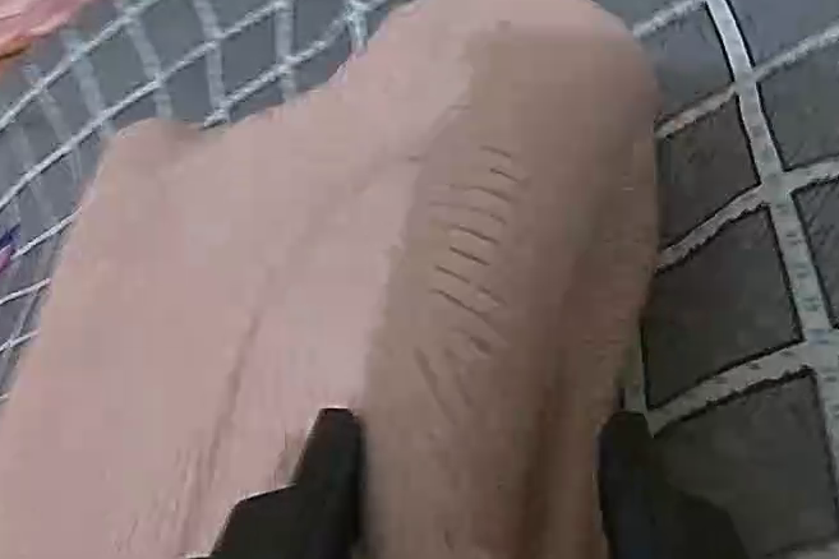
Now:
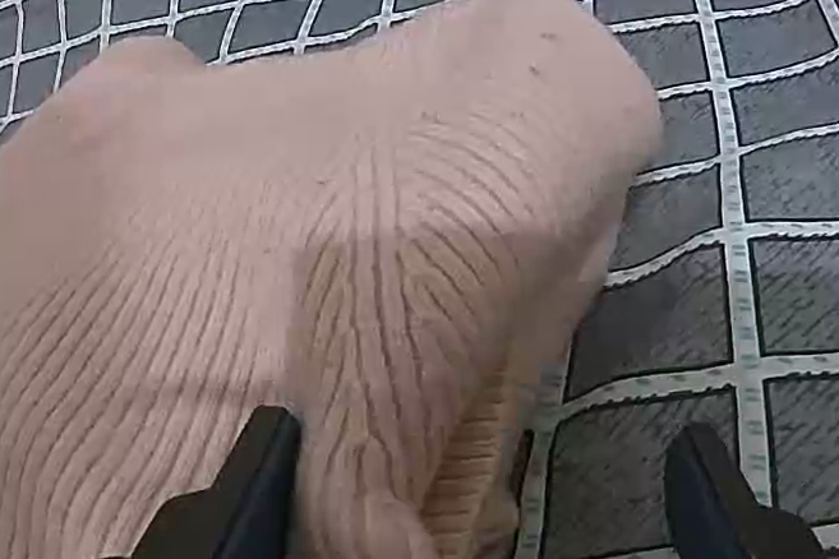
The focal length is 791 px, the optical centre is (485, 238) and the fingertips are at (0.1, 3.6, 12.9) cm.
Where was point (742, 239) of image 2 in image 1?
[784, 194]
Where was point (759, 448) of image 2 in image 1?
out of view
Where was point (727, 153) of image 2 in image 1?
[742, 80]
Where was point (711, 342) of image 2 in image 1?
[779, 320]
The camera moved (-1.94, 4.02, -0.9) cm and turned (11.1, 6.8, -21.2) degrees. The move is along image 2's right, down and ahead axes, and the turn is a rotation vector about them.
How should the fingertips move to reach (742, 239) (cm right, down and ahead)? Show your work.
Same point in image 1: (784, 194)
Lens distortion: small
With the camera's turn undone = (784, 194) rotated by (-11.1, -6.8, 21.2) degrees = (655, 436)
Parallax in y = 436 − 239 = 197 px
Pixels from centre = 436 − 238 = 198 px
Depth = (focal length × move down − pixels from centre × move ahead) ÷ parallax = (791 × 4.02 − 198 × (-0.9)) ÷ 197 = (3179.82 − (-178.2)) ÷ 197 = 3358.02 ÷ 197 = 17.0 cm
Right of the camera ≈ 5.8 cm
Down from the camera ≈ 0.0 cm
Offset = (right, down, depth) − fingertips = (5.8, 0.0, 17.0) − (0.1, 3.6, 12.9) = (5.7, -3.6, 4.1) cm
Would the fingertips close on that exact spot? no
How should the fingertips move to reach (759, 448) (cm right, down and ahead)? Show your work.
Same point in image 1: out of view, so can't triangulate
Depth ≈ 13.0 cm
Right of the camera ≈ 4.8 cm
Down from the camera ≈ 3.7 cm
Offset = (right, down, depth) − fingertips = (4.8, 3.7, 13.0) − (0.1, 3.6, 12.9) = (4.7, 0.1, 0.1) cm
Would the fingertips close on that exact spot? maybe
